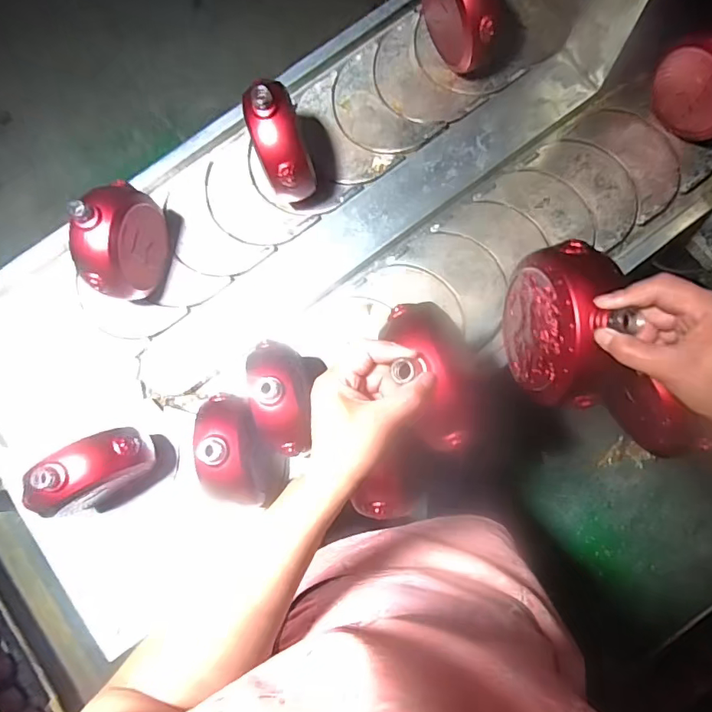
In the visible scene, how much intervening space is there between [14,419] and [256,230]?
451 millimetres

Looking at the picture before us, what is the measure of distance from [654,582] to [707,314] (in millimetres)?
1177

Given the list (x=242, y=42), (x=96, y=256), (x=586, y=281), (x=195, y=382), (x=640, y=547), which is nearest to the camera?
(x=586, y=281)

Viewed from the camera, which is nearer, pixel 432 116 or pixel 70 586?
pixel 70 586

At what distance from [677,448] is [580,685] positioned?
9.45 inches

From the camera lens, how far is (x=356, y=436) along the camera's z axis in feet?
1.172

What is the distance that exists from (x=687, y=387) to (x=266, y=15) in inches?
76.38

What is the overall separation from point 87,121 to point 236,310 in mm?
1153

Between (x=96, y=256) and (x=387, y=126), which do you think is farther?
(x=387, y=126)

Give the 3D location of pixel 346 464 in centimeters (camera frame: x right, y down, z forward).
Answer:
(-0.7, 8.3, 36.2)

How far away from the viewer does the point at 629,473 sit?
1213 mm

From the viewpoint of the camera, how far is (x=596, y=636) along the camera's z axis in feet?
3.727

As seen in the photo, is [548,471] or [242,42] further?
[242,42]

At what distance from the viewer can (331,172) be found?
729 mm

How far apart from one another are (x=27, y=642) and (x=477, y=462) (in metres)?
1.200

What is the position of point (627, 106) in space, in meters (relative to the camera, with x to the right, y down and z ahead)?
(0.386, -0.351, 0.691)

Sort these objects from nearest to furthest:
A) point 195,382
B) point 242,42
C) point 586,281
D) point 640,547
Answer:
point 586,281, point 195,382, point 640,547, point 242,42

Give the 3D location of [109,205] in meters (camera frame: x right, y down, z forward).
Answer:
(-0.291, -0.176, 0.601)

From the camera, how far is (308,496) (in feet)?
1.223

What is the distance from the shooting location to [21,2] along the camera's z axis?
5.174 feet

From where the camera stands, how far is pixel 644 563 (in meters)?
1.169

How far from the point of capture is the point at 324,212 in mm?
711

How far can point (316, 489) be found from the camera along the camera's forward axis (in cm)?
36.9
